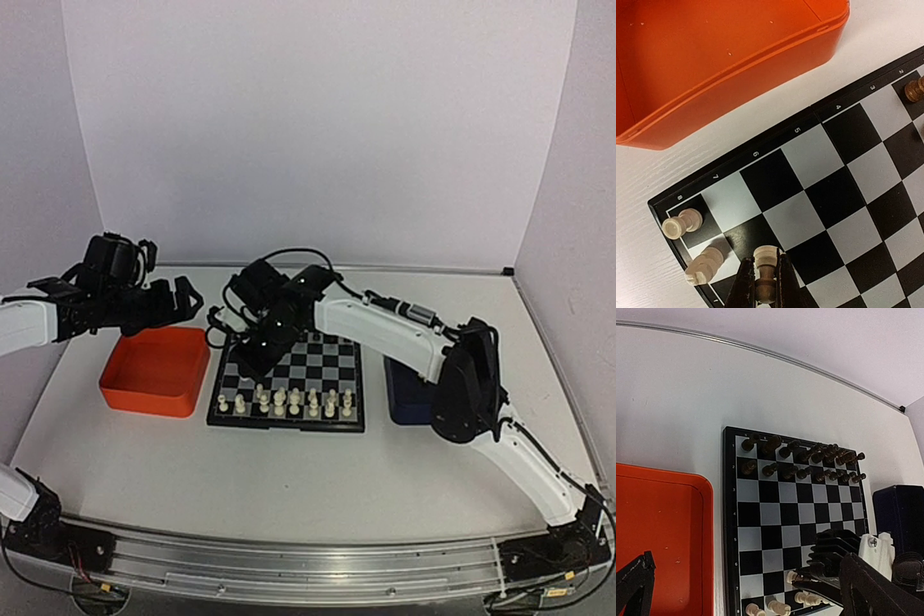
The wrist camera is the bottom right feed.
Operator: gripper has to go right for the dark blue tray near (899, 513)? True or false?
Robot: True
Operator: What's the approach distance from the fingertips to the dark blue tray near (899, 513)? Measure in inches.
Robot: 8.3
